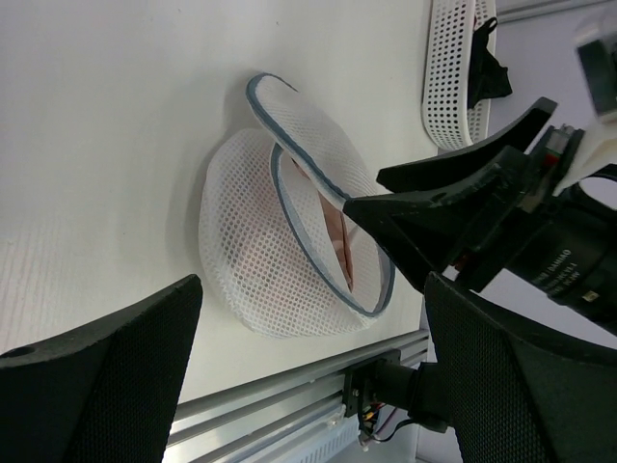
So which is further, pixel [522, 242] or pixel [212, 311]? Pixel [212, 311].
please estimate depth for pixel [467, 97]
Give it in mm. About 678 millimetres.
Figure out whether pixel [603, 103] or pixel [254, 126] is nearer the camera. Pixel [603, 103].
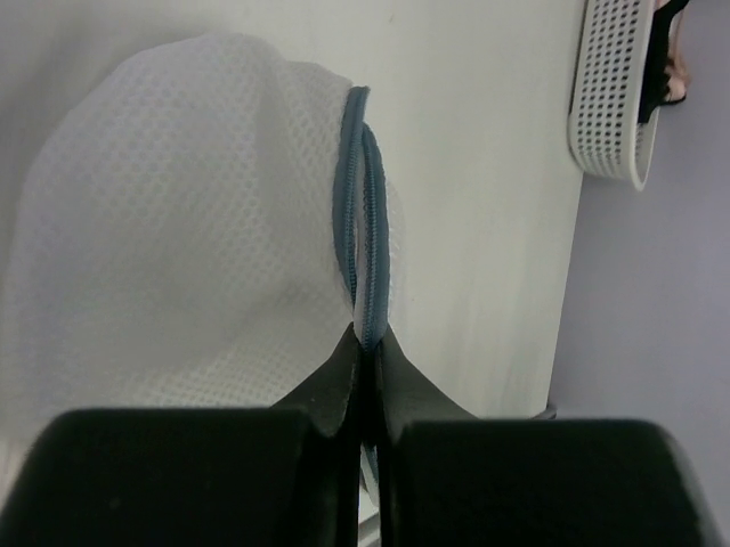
So which is further, pixel [58, 98] or pixel [199, 348]? Pixel [199, 348].
please estimate depth for pixel [213, 258]
Give it in mm. About 178 millimetres.
Figure out whether pixel [437, 48] or pixel [111, 396] is nearer the camera. Pixel [111, 396].
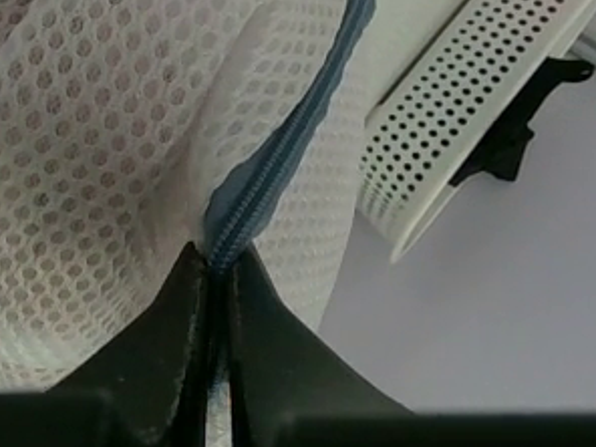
So which is further, pixel [586, 282] or pixel [65, 31]? Pixel [586, 282].
please estimate depth for pixel [347, 15]
Give it in mm. About 162 millimetres.
Figure out whether pixel [433, 276] or pixel [272, 397] is nearer the camera. Pixel [272, 397].
